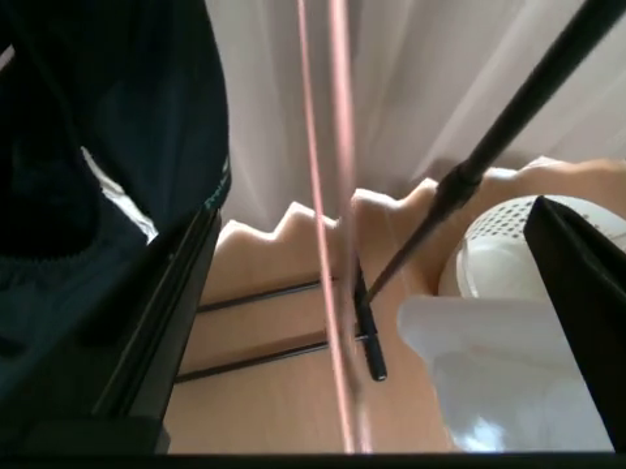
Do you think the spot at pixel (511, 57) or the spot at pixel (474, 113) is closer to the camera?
the spot at pixel (511, 57)

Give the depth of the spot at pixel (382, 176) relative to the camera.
1170 mm

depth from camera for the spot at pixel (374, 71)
727 mm

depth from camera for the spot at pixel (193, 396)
1113 mm

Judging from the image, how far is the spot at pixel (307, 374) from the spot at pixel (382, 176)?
577 mm

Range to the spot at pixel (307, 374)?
1133 mm

